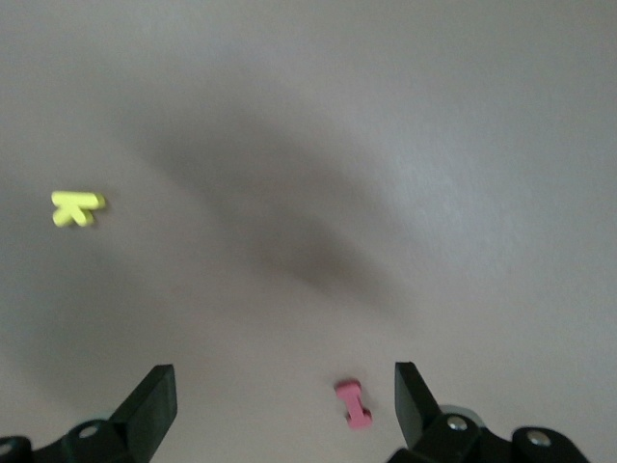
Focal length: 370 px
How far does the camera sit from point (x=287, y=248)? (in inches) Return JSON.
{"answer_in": 9.7}

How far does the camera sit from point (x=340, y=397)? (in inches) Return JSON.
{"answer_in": 10.1}

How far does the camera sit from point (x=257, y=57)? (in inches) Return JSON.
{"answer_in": 8.9}

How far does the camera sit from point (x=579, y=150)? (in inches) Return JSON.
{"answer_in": 8.5}

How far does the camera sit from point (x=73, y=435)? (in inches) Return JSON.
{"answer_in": 4.0}

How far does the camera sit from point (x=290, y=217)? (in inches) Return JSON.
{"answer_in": 9.6}

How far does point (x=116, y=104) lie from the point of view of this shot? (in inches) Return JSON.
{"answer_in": 9.5}

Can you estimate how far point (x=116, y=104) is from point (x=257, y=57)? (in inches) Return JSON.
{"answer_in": 3.9}

